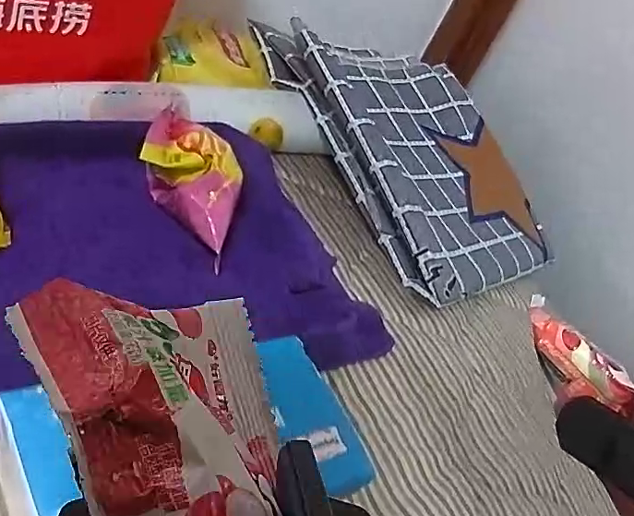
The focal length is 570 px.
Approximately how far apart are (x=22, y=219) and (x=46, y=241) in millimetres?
24

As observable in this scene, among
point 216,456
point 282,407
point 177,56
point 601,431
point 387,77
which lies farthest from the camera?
point 387,77

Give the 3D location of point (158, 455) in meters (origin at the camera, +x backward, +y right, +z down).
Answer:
(-0.076, -0.022, 0.028)

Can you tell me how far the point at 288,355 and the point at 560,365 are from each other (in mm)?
147

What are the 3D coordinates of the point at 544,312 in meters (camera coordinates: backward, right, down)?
(-0.169, 0.072, 0.016)

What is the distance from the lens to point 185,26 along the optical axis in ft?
1.69

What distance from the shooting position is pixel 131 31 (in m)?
0.40

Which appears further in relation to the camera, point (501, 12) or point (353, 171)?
point (501, 12)

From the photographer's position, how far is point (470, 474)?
359mm

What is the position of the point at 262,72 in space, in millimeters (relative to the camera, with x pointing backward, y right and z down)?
(-551, -50, -188)

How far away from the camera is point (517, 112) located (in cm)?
72.7

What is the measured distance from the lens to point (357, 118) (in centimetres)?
48.0

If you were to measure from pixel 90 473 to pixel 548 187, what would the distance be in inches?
28.72

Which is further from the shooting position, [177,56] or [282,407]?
[177,56]

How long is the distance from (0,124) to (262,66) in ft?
0.96

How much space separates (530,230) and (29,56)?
52.4 centimetres

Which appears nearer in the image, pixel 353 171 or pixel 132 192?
pixel 132 192

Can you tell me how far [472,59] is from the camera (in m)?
0.76

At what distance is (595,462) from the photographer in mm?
151

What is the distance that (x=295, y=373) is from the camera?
0.889ft

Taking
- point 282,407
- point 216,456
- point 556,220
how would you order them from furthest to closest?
point 556,220 → point 282,407 → point 216,456

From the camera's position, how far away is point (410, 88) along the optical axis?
2.083 feet

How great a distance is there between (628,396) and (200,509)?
13.9cm
